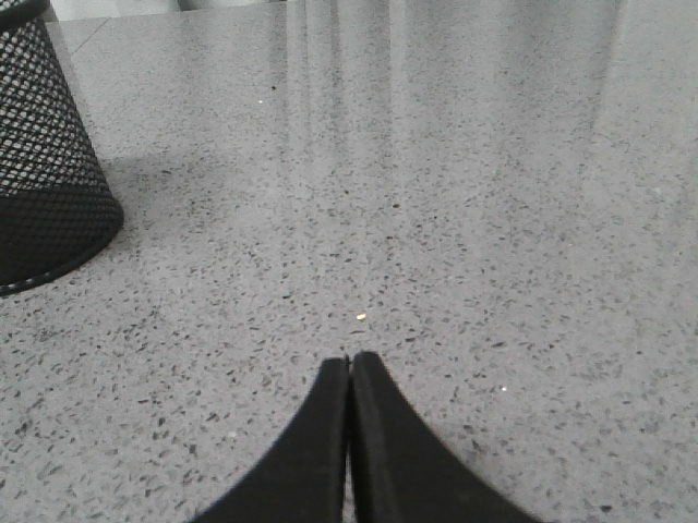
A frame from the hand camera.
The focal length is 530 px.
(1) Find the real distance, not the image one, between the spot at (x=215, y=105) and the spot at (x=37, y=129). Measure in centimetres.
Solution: about 16.5 cm
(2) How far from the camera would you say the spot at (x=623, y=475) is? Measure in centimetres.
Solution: about 13.7 cm
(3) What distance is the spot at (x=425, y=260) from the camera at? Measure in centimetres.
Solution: about 21.1 cm
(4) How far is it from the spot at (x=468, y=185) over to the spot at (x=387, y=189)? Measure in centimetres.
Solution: about 3.8 cm
